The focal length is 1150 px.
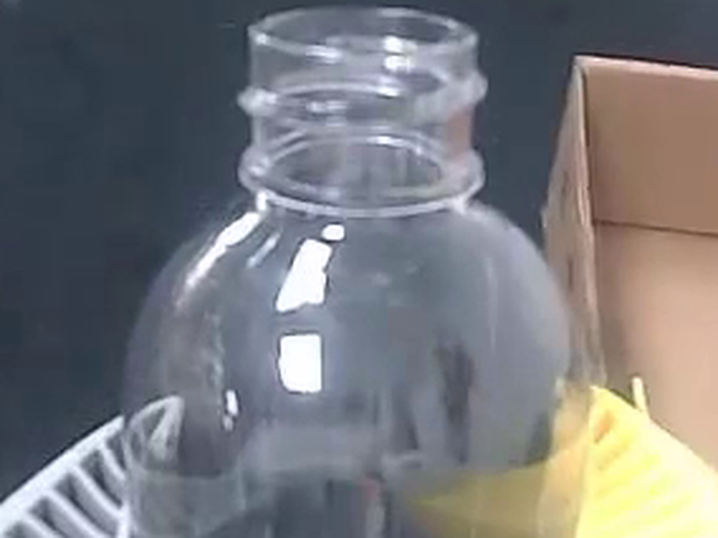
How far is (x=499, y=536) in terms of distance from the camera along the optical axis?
93 mm

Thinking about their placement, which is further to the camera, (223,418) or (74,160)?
(74,160)

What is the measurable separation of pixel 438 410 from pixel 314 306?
0.041 ft

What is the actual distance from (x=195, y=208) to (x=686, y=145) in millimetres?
131

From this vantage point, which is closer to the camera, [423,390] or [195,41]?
[423,390]

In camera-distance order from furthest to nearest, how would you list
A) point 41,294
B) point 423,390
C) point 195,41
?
point 195,41 → point 41,294 → point 423,390

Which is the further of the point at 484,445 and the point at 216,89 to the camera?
the point at 216,89

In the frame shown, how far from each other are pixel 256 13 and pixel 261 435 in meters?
0.305

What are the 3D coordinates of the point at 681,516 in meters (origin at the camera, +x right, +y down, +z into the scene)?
(0.028, 0.021, 0.102)

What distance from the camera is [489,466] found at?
9.2cm

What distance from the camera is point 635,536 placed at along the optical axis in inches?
3.98

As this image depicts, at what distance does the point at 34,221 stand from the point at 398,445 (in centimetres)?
22.8

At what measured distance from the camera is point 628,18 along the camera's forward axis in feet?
1.302

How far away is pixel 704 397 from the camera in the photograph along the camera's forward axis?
10.84 inches

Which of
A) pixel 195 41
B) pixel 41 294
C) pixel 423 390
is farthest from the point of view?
pixel 195 41

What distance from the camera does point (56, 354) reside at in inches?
10.51

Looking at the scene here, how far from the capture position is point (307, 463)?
89mm

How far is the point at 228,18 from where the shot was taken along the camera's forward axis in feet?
1.230

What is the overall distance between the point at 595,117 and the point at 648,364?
2.59 inches

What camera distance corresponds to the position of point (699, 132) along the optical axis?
0.984 ft

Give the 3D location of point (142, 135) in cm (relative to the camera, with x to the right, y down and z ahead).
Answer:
(-6.2, -3.8, 32.7)

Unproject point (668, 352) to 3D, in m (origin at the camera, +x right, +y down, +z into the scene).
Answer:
(0.077, 0.021, 0.286)

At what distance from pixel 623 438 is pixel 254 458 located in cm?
3.9
